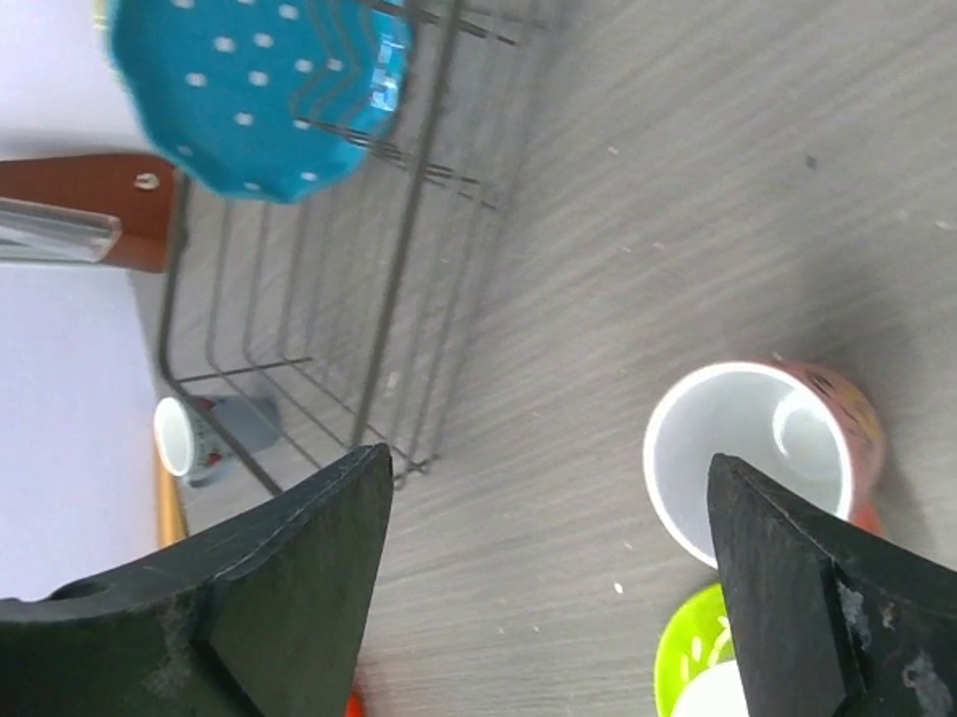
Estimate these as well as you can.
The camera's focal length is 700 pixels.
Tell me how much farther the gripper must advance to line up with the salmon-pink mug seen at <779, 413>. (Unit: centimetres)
~13.3 cm
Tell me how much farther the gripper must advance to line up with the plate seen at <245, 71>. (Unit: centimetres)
~33.5 cm
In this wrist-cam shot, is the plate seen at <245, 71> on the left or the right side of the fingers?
Left
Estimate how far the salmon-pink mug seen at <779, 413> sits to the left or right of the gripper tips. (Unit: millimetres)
Right by 114 mm
